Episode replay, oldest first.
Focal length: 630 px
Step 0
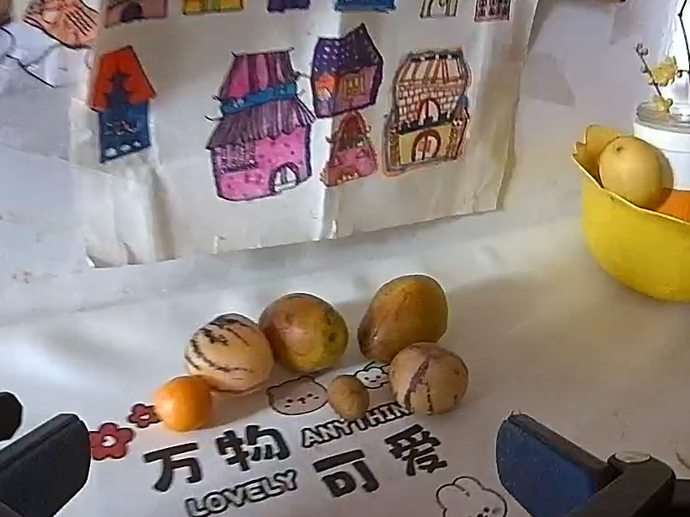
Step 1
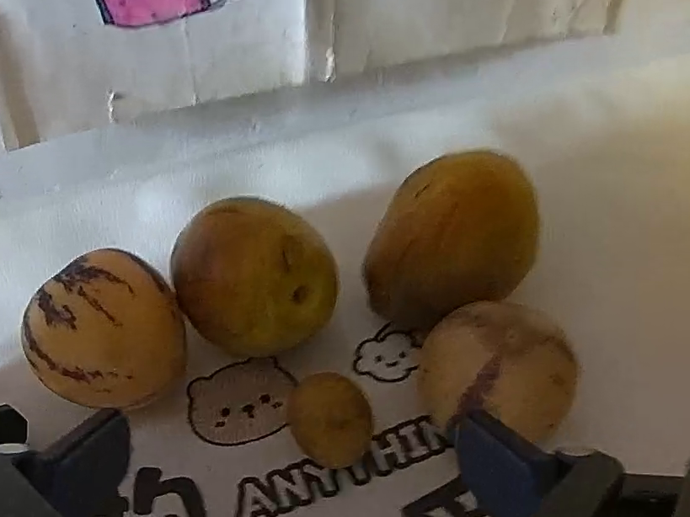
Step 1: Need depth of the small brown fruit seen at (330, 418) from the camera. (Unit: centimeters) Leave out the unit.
18.1

